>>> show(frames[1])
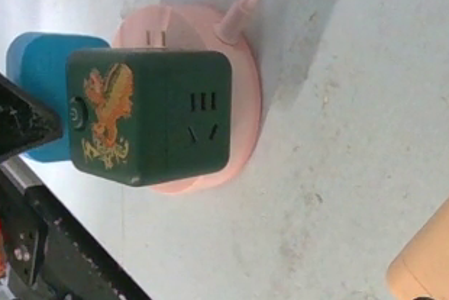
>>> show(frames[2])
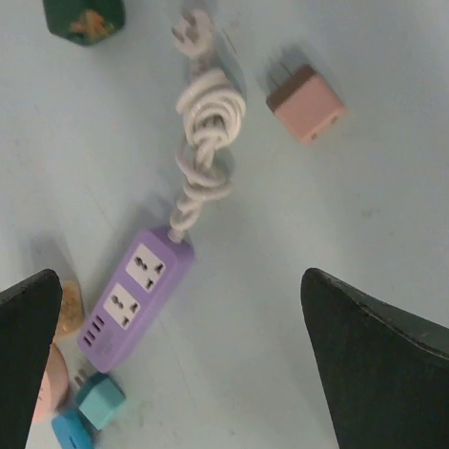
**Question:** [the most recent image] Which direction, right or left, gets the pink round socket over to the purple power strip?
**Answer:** Right

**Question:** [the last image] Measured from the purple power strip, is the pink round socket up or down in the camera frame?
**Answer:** Down

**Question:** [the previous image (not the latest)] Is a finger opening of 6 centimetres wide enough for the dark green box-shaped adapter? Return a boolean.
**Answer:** False

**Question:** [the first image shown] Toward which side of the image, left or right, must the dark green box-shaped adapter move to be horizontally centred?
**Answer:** Right

